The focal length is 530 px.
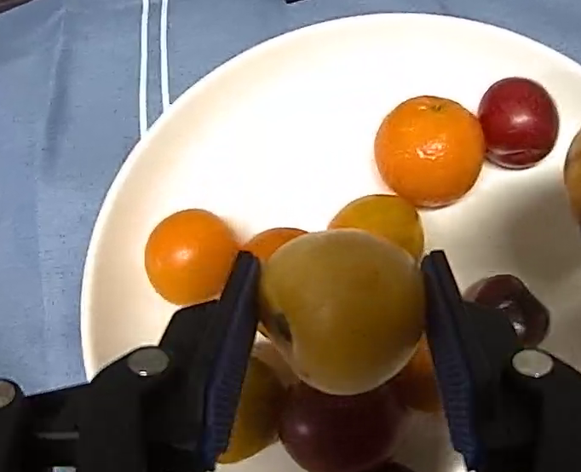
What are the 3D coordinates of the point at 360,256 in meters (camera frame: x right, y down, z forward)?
(0.014, 0.004, 0.106)

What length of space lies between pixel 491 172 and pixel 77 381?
21.0 centimetres

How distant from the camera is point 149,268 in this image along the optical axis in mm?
199

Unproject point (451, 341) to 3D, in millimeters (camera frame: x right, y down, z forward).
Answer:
(29, 20, 91)

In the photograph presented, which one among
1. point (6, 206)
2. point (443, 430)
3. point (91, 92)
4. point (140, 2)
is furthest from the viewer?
point (140, 2)

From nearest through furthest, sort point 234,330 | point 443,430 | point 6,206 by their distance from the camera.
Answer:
point 234,330 < point 443,430 < point 6,206

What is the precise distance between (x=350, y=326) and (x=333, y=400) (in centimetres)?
6.4

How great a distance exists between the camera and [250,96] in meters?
0.234

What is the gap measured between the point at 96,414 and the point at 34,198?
0.211 meters

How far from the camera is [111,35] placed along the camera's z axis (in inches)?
11.52

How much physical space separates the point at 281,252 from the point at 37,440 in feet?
0.212

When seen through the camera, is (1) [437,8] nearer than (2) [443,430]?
No

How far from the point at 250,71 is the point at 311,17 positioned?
78 millimetres

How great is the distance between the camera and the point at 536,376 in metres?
0.076

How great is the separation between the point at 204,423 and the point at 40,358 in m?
0.182

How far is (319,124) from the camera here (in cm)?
23.8

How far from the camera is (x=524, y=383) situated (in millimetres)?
76

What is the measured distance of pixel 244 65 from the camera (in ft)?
0.757

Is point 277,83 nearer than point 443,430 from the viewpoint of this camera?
No

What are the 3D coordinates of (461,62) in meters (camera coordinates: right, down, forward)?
(0.080, -0.080, 0.227)

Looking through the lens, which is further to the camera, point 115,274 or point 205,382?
point 115,274

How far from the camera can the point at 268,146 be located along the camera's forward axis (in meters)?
0.237

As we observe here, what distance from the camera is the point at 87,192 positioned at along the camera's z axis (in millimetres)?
248
